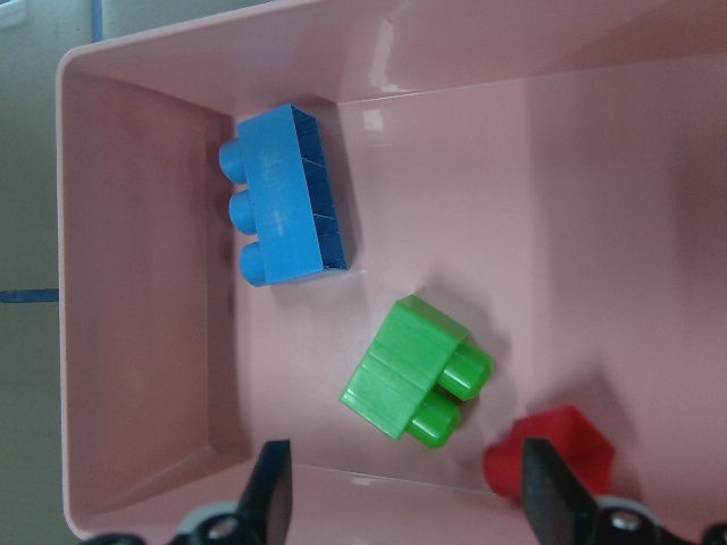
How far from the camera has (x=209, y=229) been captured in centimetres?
34.9

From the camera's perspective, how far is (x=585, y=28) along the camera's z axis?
8.76 inches

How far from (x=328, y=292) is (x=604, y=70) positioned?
18.9 cm

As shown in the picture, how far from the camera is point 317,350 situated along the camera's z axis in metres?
0.323

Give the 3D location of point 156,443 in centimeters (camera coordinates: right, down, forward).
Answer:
(-12.2, 9.9, 30.7)

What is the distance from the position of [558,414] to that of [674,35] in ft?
0.575

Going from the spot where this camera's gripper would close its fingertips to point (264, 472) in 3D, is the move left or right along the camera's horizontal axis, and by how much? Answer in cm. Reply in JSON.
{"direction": "left", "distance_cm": 3.7}

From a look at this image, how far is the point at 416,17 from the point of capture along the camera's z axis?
21.7 centimetres

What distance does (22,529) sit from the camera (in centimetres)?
43.1

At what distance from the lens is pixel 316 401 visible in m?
0.324

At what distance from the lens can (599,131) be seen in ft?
0.857

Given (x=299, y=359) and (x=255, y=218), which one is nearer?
(x=255, y=218)

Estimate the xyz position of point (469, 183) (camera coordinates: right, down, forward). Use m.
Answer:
(0.056, -0.048, 0.285)

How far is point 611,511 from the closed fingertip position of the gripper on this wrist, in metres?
0.065

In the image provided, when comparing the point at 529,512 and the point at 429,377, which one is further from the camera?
the point at 429,377

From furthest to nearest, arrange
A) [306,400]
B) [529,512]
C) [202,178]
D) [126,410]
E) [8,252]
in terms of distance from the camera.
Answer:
[8,252], [202,178], [306,400], [126,410], [529,512]

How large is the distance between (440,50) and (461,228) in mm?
92

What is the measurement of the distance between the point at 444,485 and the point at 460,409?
0.044 metres

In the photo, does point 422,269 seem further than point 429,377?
Yes

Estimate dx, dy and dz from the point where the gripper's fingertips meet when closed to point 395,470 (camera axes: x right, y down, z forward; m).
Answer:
(0.006, 0.057, 0.145)

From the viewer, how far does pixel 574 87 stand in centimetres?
26.5

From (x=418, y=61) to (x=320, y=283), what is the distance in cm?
13.7

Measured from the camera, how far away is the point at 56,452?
41.4 centimetres

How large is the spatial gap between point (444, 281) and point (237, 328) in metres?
0.140

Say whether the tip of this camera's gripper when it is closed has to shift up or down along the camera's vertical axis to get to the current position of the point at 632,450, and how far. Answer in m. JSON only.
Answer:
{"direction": "down", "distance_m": 0.030}

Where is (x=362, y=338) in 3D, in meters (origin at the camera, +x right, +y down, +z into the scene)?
(-0.002, 0.039, 0.312)

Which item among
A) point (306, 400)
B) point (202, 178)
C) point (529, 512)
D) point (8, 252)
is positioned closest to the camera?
point (529, 512)
